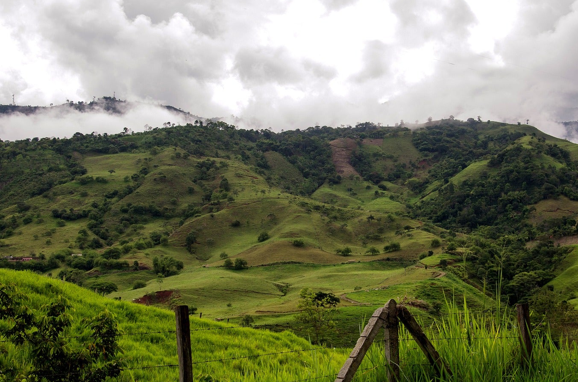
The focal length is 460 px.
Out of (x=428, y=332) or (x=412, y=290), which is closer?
(x=428, y=332)

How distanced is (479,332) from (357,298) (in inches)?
2319

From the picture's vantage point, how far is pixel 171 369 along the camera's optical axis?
37.4 ft

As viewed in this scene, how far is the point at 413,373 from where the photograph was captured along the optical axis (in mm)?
4912

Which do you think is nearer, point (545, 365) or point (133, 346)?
point (545, 365)

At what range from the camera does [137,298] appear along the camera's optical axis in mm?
69679

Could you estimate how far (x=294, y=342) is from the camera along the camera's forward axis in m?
19.0

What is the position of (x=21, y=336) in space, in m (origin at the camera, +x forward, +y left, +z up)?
(6.45, 3.65, -2.00)

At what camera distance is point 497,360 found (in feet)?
16.2

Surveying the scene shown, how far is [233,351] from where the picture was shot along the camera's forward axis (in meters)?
14.8

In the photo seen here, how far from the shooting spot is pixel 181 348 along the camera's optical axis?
440 centimetres

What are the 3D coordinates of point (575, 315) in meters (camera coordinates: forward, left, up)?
(39.30, -25.53, -11.08)

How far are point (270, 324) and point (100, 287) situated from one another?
119ft

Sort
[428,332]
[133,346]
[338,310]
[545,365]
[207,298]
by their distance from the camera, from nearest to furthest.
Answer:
1. [545,365]
2. [428,332]
3. [133,346]
4. [338,310]
5. [207,298]

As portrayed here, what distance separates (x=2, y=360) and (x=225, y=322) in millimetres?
23562

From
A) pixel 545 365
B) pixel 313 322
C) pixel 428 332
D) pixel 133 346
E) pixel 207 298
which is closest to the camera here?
pixel 545 365

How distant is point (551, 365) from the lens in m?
5.07

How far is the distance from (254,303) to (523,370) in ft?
218

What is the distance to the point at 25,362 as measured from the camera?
9022 millimetres

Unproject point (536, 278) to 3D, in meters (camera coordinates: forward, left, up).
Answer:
(69.29, -38.54, -13.73)

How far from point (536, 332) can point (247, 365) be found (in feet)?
29.1

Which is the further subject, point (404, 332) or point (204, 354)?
point (204, 354)

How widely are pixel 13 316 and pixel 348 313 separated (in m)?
48.6
